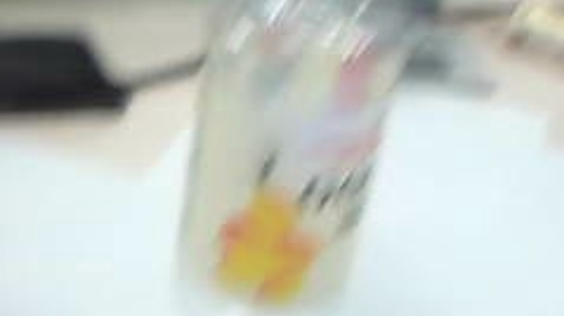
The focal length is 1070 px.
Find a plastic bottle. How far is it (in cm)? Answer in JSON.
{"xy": [286, 194], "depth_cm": 34.4}
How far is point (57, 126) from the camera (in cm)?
62.1
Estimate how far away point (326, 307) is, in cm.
37.6
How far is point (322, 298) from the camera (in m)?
0.369
